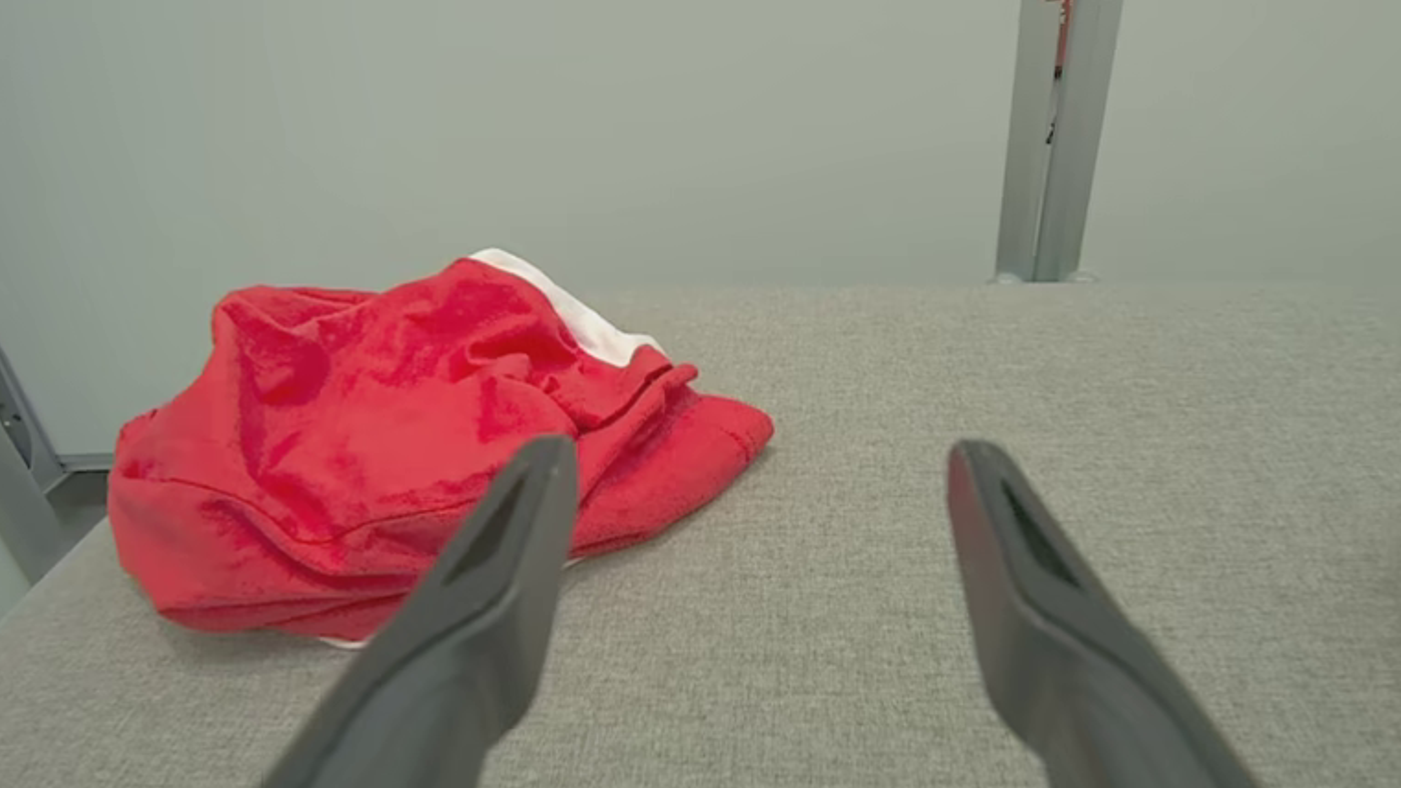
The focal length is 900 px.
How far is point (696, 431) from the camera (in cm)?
31.3
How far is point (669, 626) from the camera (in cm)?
26.3
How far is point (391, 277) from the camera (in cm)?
80.5
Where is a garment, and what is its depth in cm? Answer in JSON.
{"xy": [304, 474], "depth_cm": 26.3}
